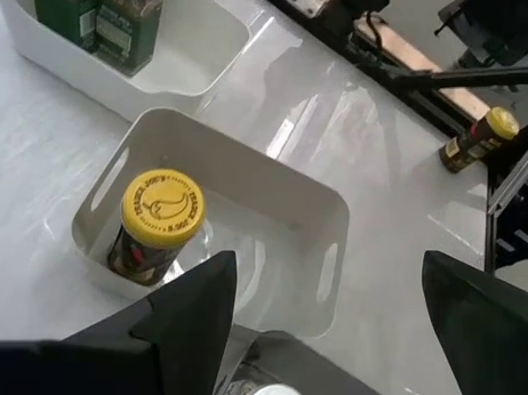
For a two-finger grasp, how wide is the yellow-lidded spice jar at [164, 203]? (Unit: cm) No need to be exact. 4
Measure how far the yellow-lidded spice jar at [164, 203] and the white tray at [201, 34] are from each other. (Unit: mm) 259
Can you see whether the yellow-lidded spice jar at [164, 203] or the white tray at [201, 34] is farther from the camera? white tray
